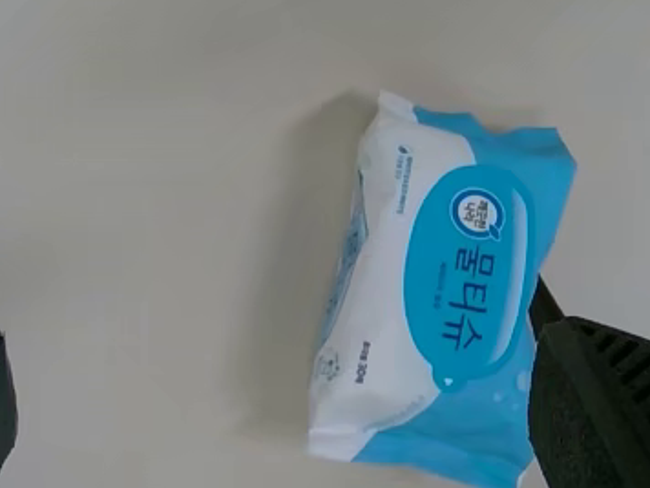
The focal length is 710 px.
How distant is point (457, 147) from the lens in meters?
0.266

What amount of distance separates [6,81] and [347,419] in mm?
191

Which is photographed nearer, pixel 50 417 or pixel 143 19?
pixel 50 417

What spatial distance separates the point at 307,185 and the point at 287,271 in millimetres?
38

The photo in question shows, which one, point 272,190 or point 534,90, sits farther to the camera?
point 534,90

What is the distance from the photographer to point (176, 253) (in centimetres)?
28.6

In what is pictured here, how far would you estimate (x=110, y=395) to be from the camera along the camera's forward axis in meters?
0.270

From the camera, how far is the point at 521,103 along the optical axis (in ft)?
1.070

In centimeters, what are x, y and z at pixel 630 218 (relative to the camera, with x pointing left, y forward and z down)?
(-13.9, 32.4, -1.1)

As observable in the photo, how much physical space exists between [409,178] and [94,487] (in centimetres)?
16.4

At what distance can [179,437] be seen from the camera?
0.271 meters

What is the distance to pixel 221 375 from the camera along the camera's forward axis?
0.278 m

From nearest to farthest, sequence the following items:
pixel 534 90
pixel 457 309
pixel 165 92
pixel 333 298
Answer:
pixel 457 309, pixel 333 298, pixel 165 92, pixel 534 90

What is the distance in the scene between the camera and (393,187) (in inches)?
10.18

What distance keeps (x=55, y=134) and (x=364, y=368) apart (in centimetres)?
15.6

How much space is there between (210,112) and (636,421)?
0.242 m

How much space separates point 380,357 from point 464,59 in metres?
0.153

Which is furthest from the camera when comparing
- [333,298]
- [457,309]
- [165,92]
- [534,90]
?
[534,90]

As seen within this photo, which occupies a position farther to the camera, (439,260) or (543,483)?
(543,483)

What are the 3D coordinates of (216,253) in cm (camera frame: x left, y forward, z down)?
(4.4, 28.8, 0.4)

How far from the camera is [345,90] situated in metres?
0.313

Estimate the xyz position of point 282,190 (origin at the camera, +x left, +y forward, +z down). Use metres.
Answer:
(0.018, 0.299, -0.022)

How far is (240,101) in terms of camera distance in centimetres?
30.4
